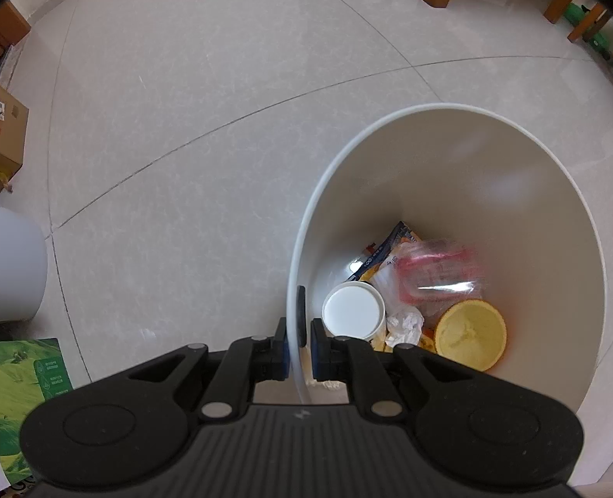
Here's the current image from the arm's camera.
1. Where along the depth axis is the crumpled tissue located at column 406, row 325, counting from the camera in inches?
11.1 in
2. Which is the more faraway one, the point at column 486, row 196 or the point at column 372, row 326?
the point at column 372, row 326
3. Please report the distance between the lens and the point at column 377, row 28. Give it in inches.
19.4 in
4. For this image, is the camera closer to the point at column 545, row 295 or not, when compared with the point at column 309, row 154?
yes
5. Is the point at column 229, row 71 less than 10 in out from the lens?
no
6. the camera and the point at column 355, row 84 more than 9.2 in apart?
yes
